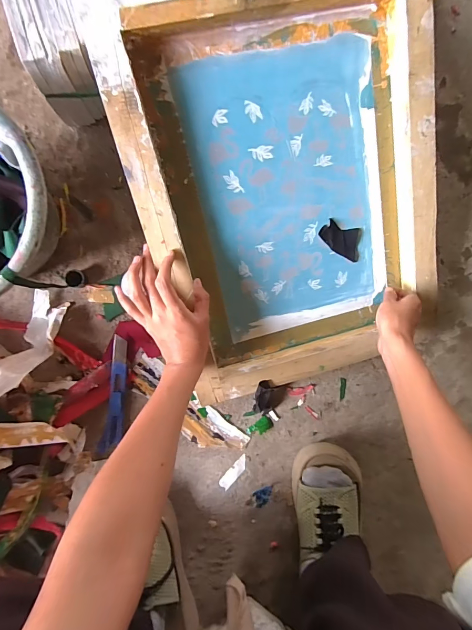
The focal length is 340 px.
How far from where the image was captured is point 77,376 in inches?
20.40

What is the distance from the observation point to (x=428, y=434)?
1.051ft

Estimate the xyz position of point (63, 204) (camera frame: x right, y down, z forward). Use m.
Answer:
(-0.244, -0.159, 0.498)

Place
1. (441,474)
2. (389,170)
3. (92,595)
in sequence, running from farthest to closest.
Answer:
(389,170), (441,474), (92,595)

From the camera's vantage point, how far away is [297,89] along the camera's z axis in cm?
39.5

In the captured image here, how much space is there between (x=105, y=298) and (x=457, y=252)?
0.560m

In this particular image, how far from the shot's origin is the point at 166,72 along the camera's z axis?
37.7 centimetres

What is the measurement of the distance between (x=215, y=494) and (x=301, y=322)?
29.0cm

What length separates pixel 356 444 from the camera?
0.544m

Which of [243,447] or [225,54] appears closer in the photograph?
[225,54]

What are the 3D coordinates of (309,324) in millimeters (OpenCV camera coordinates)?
(114, 14, 508)

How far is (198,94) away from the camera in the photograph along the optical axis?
38.5 centimetres

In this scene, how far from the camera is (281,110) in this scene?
400mm

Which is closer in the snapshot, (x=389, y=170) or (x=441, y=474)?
(x=441, y=474)

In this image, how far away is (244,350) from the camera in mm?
505

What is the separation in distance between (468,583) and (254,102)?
19.21 inches

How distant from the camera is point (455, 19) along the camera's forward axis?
1.715ft

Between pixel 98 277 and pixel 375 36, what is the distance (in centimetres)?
47.4

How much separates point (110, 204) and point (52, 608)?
1.461 feet

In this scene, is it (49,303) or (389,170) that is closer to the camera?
(389,170)

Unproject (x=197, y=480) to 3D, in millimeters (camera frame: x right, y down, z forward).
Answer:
(-55, 246, 523)

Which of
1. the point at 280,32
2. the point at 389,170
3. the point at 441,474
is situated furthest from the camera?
the point at 389,170

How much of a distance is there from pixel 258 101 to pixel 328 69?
3.69 inches
